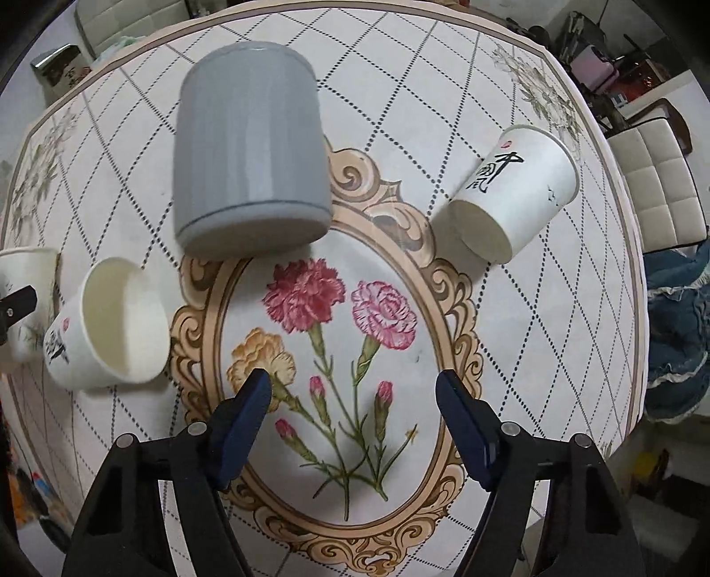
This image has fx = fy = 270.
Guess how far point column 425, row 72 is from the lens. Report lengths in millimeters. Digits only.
186
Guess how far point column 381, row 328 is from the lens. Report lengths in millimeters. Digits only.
175
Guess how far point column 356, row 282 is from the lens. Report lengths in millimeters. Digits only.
173
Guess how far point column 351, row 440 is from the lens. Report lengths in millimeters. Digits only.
169
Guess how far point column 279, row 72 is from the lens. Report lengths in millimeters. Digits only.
92
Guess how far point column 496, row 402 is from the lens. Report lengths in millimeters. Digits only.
186
